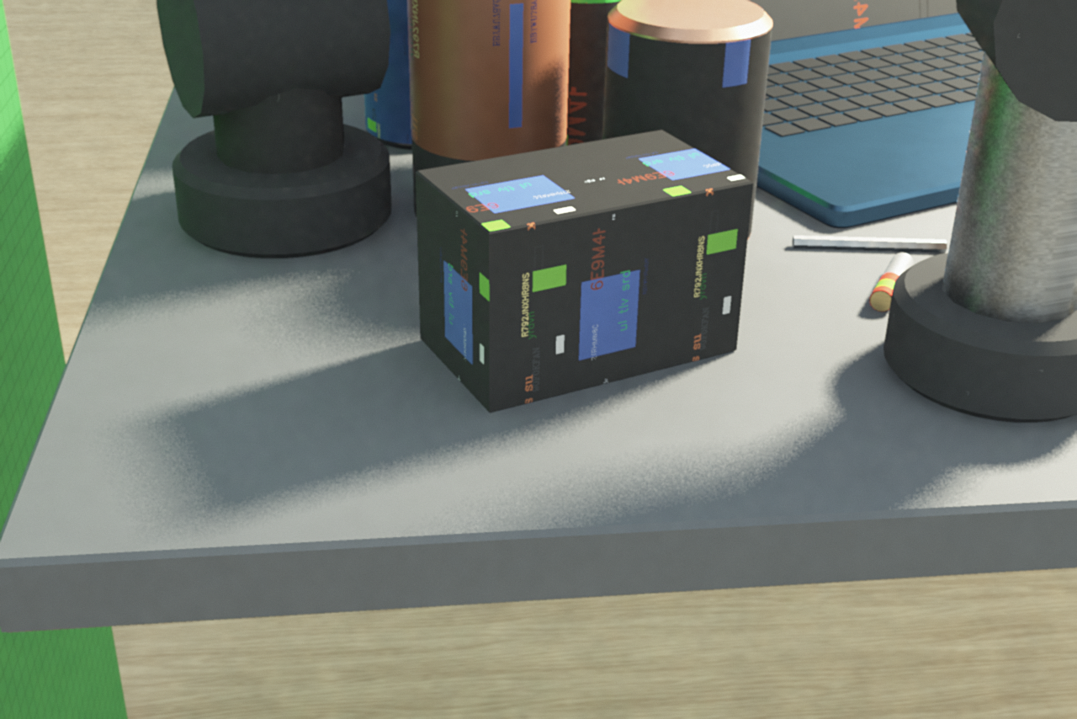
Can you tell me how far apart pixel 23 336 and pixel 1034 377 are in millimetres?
838

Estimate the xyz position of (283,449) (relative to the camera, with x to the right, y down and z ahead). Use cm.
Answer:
(-9.2, 3.2, 48.8)

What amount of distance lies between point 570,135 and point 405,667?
101.8cm

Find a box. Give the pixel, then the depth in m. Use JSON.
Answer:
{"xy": [580, 264], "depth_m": 0.501}

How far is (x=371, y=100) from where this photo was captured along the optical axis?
75.5 cm

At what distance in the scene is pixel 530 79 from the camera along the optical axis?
0.62m

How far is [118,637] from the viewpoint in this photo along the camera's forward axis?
1.63 metres

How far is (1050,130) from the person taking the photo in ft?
1.55

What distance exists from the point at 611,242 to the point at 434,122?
166mm

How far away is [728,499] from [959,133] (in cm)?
38.6

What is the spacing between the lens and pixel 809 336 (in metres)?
0.57

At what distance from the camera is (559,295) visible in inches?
19.77

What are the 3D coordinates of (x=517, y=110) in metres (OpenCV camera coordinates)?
(-0.010, -0.115, 0.624)

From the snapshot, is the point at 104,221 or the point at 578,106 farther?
the point at 104,221

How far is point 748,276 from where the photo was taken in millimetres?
622

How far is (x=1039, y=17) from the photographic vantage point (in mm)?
444

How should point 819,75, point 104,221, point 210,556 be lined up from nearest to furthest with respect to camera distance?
point 210,556
point 819,75
point 104,221

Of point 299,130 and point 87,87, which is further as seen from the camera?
point 87,87
